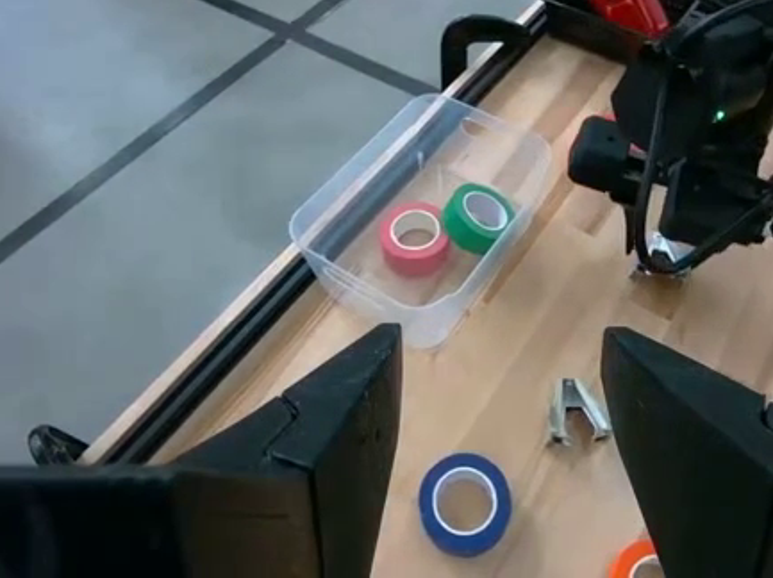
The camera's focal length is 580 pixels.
Along the approach axis only, how far from the fingertips to the green roll @ (x=479, y=216)? A rough figure will do.
39 cm
How far is the pink roll @ (x=411, y=234) in front of your fingers, counting only the gripper's forward direction? A rough figure will do.
39 cm
On which side, left or right, of the fingers is the pink roll @ (x=411, y=234)?
left
